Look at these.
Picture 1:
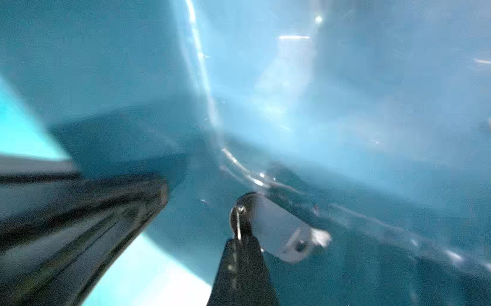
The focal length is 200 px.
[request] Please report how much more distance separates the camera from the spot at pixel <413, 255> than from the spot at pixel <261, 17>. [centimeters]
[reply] Approximately 3.0 centimetres
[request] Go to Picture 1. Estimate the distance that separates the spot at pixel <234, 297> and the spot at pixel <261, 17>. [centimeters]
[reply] Approximately 8.9 centimetres
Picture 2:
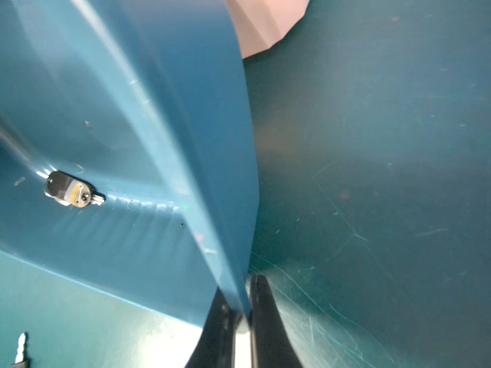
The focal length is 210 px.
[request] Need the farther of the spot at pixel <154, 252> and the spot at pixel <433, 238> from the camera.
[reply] The spot at pixel <154, 252>
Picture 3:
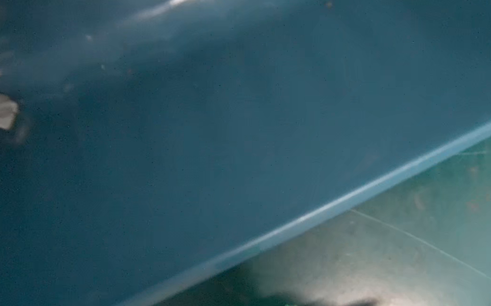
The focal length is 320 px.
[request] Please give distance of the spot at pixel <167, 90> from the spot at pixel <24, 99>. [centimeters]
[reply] Approximately 3.6 centimetres
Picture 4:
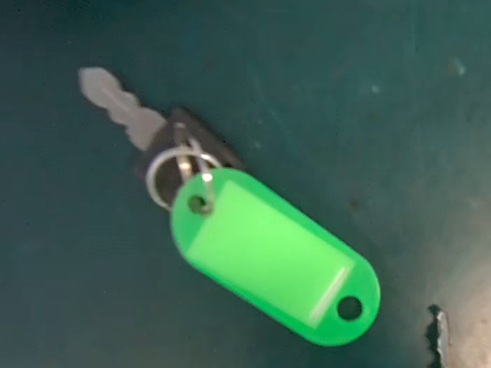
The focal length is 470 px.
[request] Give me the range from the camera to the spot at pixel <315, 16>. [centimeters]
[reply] Approximately 10.6 centimetres
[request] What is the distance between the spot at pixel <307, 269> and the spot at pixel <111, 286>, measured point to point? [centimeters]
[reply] Approximately 4.6 centimetres
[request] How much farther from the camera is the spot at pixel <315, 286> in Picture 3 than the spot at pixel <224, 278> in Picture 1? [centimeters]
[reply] 2.0 centimetres
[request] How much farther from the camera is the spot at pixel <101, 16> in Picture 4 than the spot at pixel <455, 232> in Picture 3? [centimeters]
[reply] 2.1 centimetres
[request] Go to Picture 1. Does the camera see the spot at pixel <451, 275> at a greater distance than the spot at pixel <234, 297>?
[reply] Yes
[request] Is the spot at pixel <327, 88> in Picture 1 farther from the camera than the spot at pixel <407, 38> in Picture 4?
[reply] No
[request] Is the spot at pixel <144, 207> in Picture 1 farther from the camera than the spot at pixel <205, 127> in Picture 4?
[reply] No
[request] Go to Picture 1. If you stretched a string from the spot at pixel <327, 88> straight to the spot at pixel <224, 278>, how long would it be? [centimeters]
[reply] Approximately 7.6 centimetres
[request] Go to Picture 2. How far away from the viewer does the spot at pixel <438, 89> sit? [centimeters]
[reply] Approximately 13.6 centimetres
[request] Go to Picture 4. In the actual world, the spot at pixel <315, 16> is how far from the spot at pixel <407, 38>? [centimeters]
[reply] Approximately 2.0 centimetres
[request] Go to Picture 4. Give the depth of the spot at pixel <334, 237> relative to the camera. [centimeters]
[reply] Approximately 10.2 centimetres
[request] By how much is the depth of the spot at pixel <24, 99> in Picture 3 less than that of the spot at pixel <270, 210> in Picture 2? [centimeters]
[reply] 4.5 centimetres
